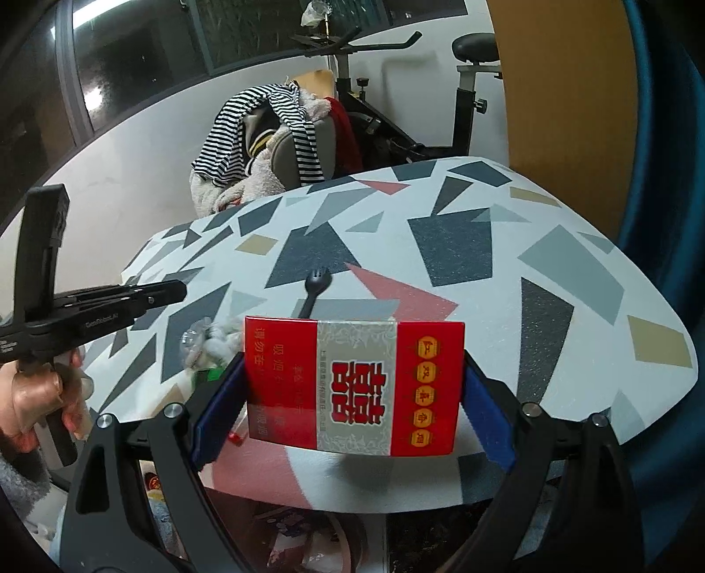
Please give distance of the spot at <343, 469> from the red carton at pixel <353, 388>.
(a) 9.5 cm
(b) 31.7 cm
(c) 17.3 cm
(a) 9.5 cm
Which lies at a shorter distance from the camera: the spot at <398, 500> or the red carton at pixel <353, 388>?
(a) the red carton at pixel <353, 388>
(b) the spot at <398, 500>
(a) the red carton at pixel <353, 388>
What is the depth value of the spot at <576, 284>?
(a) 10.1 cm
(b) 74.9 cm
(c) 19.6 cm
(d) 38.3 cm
(c) 19.6 cm
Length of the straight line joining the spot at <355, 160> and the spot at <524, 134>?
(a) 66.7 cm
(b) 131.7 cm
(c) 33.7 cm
(a) 66.7 cm
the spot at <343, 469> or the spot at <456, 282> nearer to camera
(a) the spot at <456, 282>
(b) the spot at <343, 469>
(b) the spot at <343, 469>
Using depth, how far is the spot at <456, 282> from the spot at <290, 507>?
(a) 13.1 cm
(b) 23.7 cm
(b) 23.7 cm
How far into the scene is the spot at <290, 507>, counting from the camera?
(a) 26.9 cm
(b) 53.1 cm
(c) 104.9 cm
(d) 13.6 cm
(d) 13.6 cm
